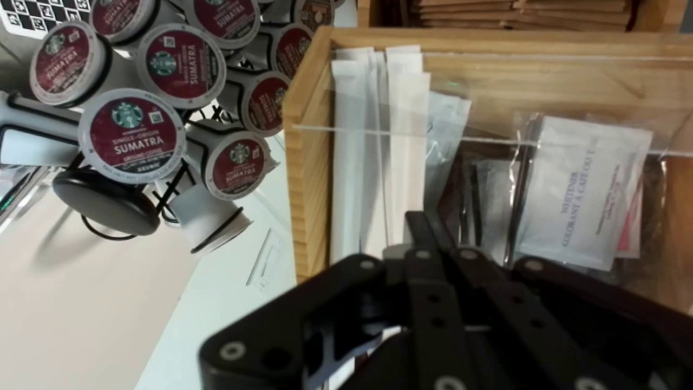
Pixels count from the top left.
Operator: Tell me the distance from the viewpoint to the point at (574, 265).
Robot: Around 186 mm
Operator: Please report the distance between the lens and the point at (101, 275).
Robot: Around 659 mm
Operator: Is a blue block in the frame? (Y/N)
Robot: N
Operator: Distance of the grey wrapper strip at (440, 138) from camera < 500 mm? (Y/N)
It may not be in the frame, in which case answer can't see it.
Robot: Y
